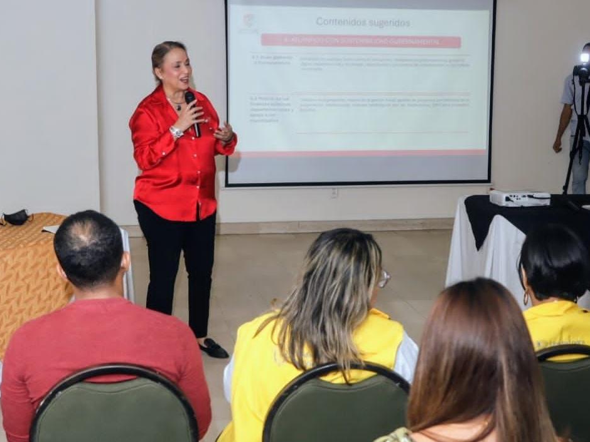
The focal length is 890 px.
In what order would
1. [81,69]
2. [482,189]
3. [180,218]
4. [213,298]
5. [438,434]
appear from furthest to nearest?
[482,189]
[81,69]
[213,298]
[180,218]
[438,434]

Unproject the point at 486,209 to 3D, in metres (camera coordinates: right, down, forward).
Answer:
(0.95, -0.06, 4.42)

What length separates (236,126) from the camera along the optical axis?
7201 mm

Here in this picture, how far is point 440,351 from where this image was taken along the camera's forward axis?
4.22ft

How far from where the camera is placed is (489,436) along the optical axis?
1.30m

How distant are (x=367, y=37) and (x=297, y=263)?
83.4 inches

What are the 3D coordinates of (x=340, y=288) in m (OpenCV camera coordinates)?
(0.10, 0.15, 1.98)

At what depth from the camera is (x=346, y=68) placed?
288 inches

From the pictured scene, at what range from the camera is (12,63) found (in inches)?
248

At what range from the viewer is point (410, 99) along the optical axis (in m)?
7.44

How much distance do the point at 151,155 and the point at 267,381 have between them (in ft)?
6.63

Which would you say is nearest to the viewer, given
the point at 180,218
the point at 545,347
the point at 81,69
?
the point at 545,347

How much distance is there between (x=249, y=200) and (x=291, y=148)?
0.56m

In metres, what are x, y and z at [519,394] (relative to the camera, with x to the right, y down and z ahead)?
(0.33, 0.25, 1.29)

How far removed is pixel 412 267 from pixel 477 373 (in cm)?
496

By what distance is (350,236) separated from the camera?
204 cm

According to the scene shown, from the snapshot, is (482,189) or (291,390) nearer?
(291,390)

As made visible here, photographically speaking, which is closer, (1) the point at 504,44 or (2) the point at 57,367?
(2) the point at 57,367

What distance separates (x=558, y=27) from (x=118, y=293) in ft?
20.5

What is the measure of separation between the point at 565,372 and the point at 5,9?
526 cm

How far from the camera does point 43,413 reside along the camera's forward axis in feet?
5.91

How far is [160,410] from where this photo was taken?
72.6 inches

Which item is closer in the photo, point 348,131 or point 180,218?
point 180,218
